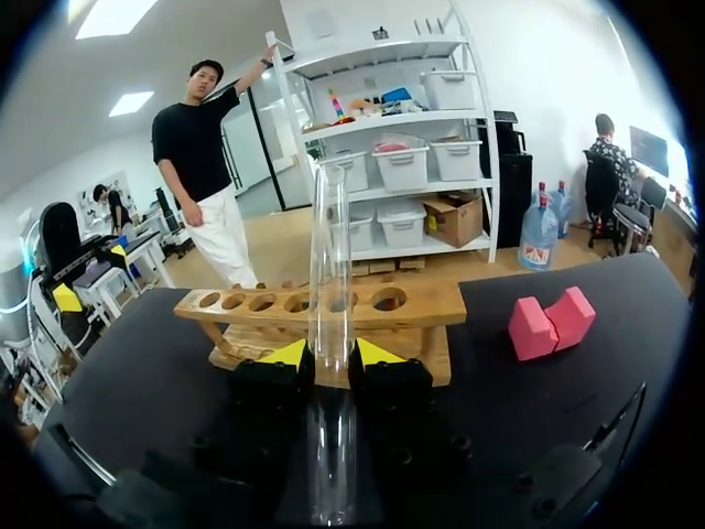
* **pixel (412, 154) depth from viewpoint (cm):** 104.8
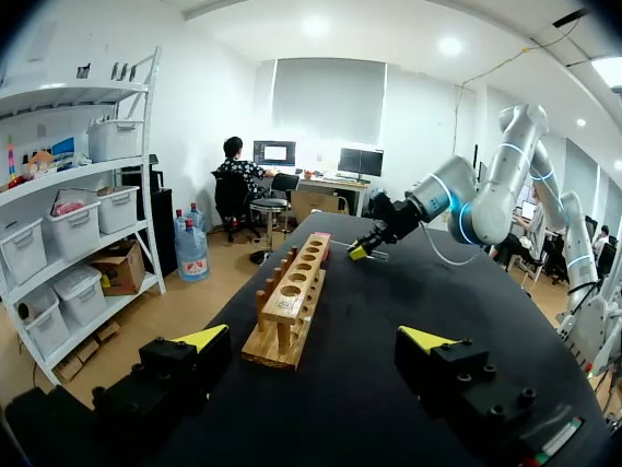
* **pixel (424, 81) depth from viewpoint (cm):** 222.8
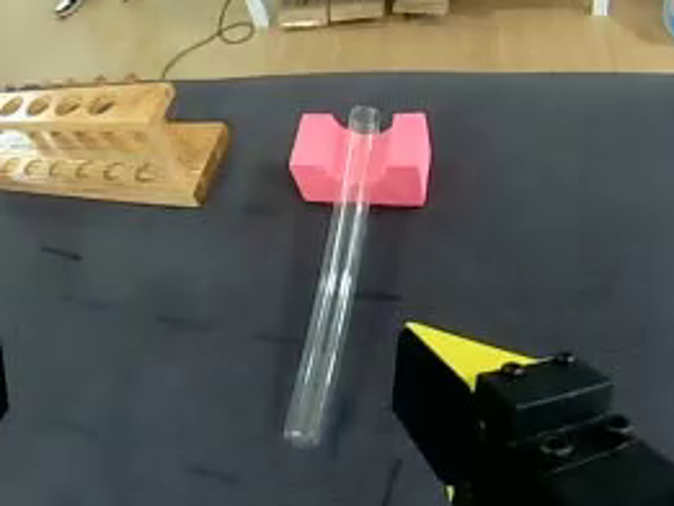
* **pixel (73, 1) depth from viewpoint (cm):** 207.9
